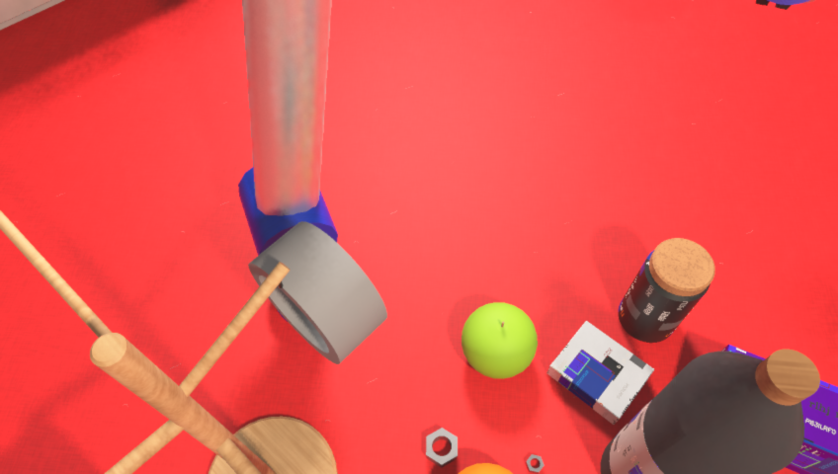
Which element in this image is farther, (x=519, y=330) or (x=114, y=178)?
(x=114, y=178)

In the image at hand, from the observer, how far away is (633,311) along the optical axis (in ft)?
2.210

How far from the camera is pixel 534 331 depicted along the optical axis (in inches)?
25.87

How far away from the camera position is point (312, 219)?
0.564 meters

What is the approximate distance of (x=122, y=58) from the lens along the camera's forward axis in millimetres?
975

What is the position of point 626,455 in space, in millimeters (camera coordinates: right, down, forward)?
(184, 195, 551)

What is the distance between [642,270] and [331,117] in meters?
0.491

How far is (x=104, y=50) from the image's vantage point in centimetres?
98.5

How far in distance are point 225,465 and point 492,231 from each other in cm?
41.1

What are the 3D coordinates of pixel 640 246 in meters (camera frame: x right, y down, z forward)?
(0.278, 0.012, 0.775)

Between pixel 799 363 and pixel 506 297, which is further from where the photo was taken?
pixel 506 297

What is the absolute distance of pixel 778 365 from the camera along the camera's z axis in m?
0.372

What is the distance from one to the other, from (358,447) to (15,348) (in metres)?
0.424

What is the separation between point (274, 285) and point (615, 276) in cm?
48.9

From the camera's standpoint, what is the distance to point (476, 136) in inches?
34.44

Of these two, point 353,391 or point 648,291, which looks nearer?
point 648,291

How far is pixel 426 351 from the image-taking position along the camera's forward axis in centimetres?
70.9
